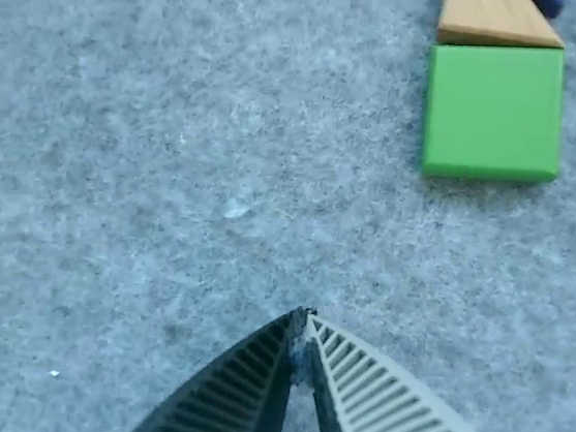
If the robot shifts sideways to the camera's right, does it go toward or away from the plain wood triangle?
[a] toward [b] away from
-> a
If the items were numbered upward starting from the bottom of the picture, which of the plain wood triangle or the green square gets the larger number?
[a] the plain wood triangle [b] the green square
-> a
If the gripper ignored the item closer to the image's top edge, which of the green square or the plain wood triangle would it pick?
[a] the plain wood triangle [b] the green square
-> b
